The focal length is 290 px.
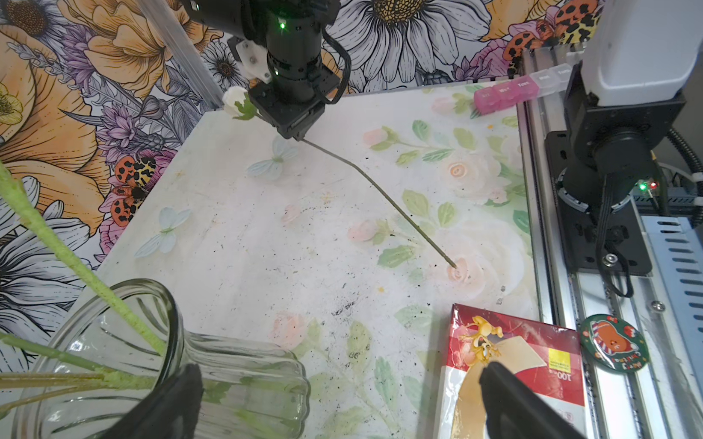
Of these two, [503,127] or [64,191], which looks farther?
[64,191]

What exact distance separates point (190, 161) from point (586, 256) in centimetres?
71.0

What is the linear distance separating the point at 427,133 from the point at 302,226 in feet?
0.843

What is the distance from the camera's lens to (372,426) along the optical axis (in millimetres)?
294

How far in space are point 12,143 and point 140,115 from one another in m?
0.217

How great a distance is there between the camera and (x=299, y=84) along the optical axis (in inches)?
12.54

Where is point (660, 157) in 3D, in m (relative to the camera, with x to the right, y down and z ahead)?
(0.381, -0.072, 0.369)

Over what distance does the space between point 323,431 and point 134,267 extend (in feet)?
1.405

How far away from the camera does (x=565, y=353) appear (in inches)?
9.95

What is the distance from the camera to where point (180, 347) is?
0.155 metres

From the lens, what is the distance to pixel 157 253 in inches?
19.83

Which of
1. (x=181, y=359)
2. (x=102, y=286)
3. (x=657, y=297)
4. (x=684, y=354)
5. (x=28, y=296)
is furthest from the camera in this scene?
(x=28, y=296)

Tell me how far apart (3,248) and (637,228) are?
2.790 ft

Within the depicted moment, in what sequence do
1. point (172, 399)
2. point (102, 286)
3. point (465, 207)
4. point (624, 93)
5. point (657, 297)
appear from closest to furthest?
1. point (172, 399)
2. point (102, 286)
3. point (624, 93)
4. point (657, 297)
5. point (465, 207)

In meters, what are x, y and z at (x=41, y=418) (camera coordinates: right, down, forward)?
(-0.172, 0.104, 0.155)

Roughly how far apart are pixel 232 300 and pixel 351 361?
0.197m

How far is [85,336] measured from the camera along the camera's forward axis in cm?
18.2

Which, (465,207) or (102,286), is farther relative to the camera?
(465,207)

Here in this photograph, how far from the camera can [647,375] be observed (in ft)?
0.877

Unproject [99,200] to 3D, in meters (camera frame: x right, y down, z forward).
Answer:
(-0.490, -0.035, 0.543)

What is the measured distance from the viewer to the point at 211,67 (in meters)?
0.719

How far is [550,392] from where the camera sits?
24.2 cm

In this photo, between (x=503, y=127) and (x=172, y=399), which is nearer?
(x=172, y=399)
